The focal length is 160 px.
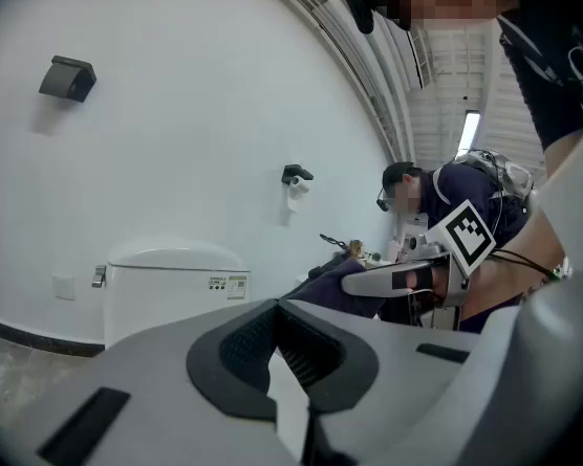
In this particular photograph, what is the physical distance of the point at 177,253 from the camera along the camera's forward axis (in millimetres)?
308

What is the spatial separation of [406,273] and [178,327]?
0.199 meters

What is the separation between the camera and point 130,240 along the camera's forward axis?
0.408 m

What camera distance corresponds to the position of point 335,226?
1375mm

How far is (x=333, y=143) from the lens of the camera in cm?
119.3

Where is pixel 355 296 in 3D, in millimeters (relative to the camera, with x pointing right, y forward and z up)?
(78, 180, -77)

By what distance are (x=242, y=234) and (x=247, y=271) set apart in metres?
0.344

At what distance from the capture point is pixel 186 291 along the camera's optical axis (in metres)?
0.320

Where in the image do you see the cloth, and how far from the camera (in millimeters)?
[332,279], 189 millimeters

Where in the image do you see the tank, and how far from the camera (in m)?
[167, 288], 0.286 m

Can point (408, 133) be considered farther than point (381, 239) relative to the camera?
No

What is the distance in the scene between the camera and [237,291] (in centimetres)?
42.1

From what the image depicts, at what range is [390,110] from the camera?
5.138 ft

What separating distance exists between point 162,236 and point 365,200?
1.966 m

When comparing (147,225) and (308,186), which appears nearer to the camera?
(147,225)

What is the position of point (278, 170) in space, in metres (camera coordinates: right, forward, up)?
(-0.070, 0.837, 0.351)

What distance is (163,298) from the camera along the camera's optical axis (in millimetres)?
276

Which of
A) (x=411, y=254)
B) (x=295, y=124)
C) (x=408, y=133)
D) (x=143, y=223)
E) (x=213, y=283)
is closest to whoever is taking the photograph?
(x=411, y=254)

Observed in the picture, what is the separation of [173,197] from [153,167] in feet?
0.450
